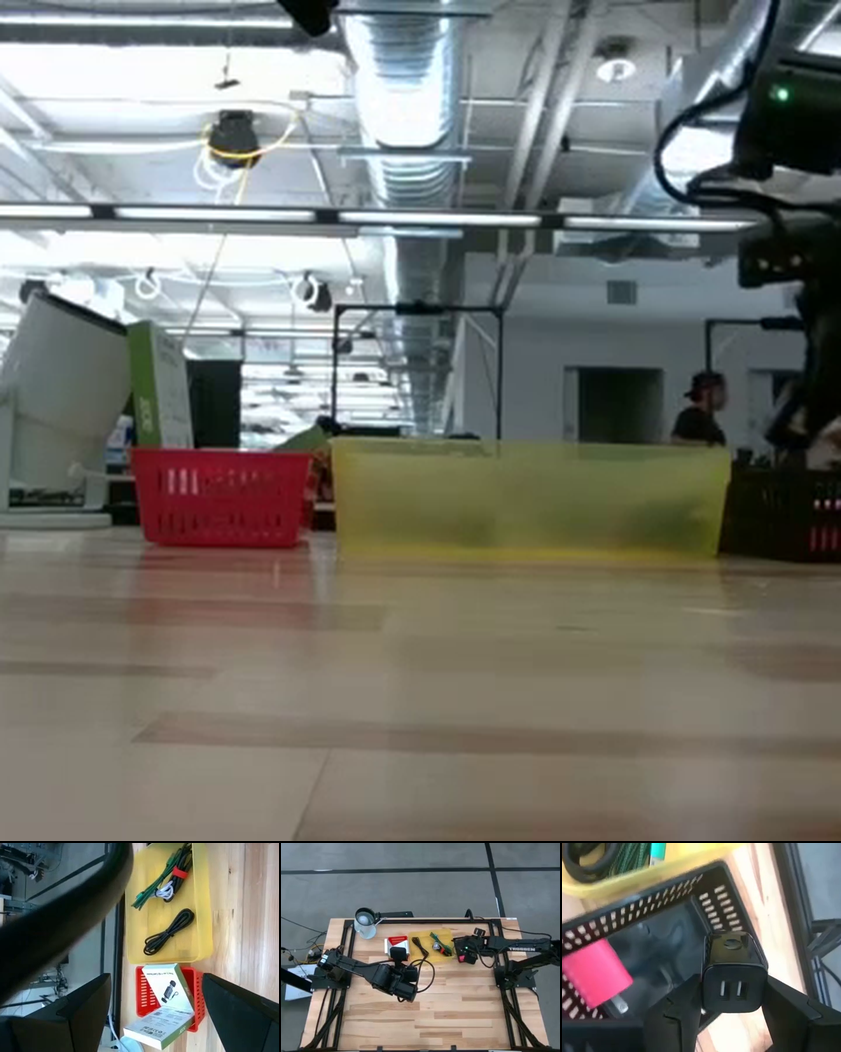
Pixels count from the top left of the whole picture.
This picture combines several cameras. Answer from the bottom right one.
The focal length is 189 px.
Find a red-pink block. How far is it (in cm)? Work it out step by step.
Location: (595, 979)
Endpoints: (580, 949), (611, 997)
Span in the image = √((611 − 580)² + (997 − 949)²) = 57 px
Actual span ≈ 3.8 cm
Distance from the camera = focal length × actual span ÷ span in the image = 189 × 3.8 ÷ 57 = 12.6 cm
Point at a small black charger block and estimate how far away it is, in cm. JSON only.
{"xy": [731, 953], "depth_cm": 9.6}
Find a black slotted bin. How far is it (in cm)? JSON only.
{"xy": [643, 901], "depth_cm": 13.0}
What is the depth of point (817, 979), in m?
0.298
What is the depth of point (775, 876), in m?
0.271
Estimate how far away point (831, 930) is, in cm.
29.7
